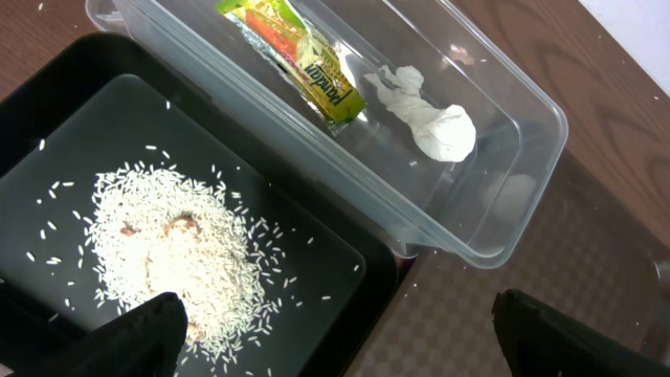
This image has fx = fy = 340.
[request] How far left/right must the TCP travel to sit in line with the crumpled white tissue at (429,115)? A rough figure will do.
[reply] right 8 cm
[request] Tell me how to nudge the arm so it's aiming right at the yellow-green-orange snack wrapper at (298,63). A rough figure will do.
[reply] left 3 cm; up 4 cm
[request] Does the TCP fall short of the crumpled white tissue at (429,115) after 33 cm along its heading?
[reply] nope
